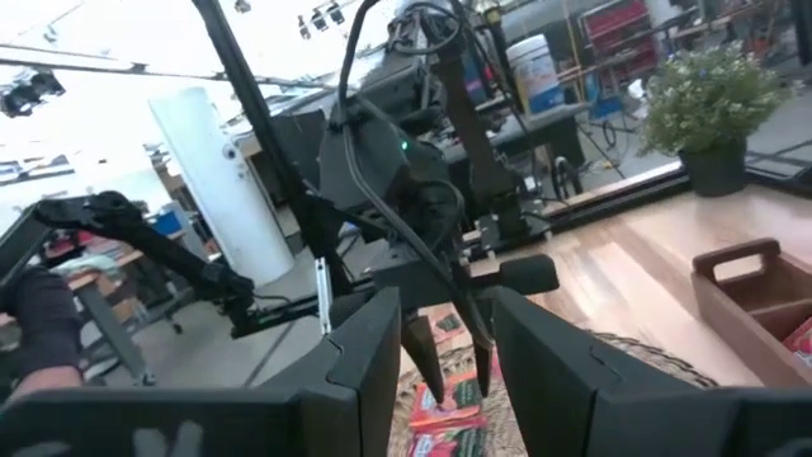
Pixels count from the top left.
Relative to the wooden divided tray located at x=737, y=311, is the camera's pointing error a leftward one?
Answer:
yes
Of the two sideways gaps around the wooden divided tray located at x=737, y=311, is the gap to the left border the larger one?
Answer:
yes
